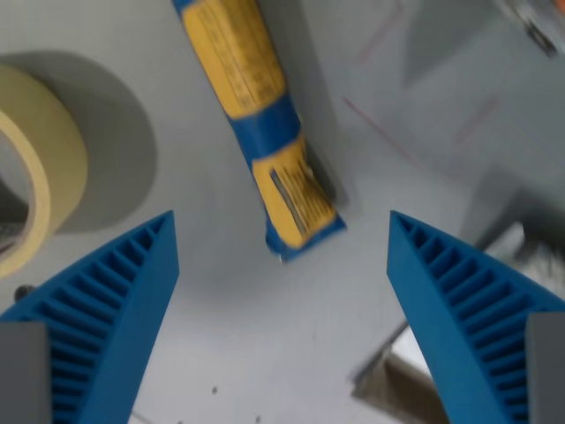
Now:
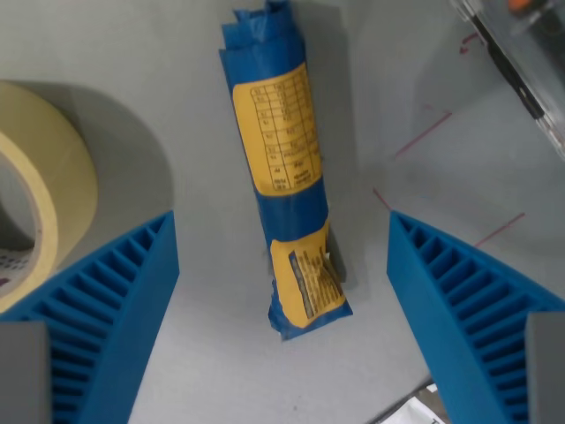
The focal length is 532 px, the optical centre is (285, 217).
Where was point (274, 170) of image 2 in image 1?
[237, 89]
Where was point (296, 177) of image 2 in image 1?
[259, 92]
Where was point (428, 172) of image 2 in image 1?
[394, 72]
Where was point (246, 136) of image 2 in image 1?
[205, 62]
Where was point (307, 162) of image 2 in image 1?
[267, 76]
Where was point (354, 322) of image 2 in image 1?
[353, 239]
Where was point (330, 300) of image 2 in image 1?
[320, 214]
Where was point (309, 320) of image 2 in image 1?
[303, 237]
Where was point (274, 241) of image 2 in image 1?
[253, 161]
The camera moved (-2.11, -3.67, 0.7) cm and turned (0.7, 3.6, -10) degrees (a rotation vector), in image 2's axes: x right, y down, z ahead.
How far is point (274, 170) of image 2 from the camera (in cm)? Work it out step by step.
In image 1: (237, 89)
Lens distortion: small
Corrected for the turn = (237, 89) rotated by (-0.7, -3.6, 10) degrees = (226, 86)
Shift in y = 86 - 170 = -84 px
Pixels from centre = 86 - 217 = -131 px
Depth = (focal length × move down - pixels from centre × move ahead) / shift = (532 × (-3.67) - (-131) × 0.7) / (-84) = (-1952.44 - (-91.7)) / (-84) = -1860.74 / (-84) = 22.2 cm
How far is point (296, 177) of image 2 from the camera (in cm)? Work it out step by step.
In image 1: (259, 92)
Lens distortion: small
Corrected for the turn = (259, 92) rotated by (-0.7, -3.6, 10) degrees = (247, 93)
Shift in y = 93 - 177 = -84 px
Pixels from centre = 93 - 217 = -124 px
Depth = (focal length × move down - pixels from centre × move ahead) / shift = (532 × (-3.67) - (-124) × 0.7) / (-84) = (-1952.44 - (-86.8)) / (-84) = -1865.64 / (-84) = 22.2 cm
